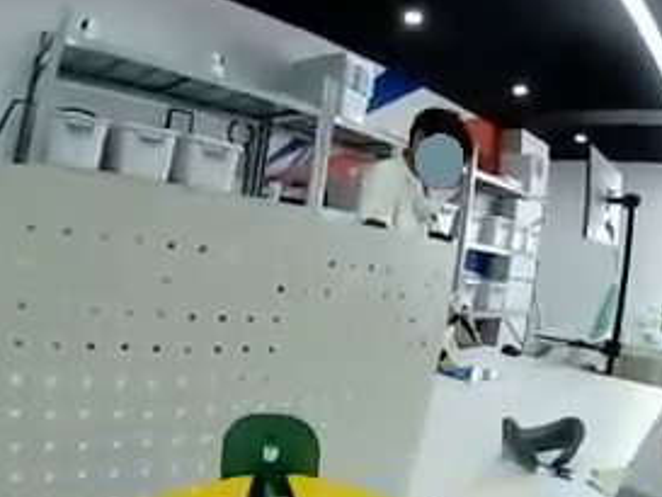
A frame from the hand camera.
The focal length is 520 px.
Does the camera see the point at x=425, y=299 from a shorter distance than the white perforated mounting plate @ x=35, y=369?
No.
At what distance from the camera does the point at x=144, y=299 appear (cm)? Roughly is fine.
34 centimeters.
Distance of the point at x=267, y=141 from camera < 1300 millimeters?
No.
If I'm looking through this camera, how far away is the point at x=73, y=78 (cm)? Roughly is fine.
235 centimeters.
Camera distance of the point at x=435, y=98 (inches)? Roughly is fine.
178 inches.
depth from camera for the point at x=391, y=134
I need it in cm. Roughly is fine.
327 centimeters.
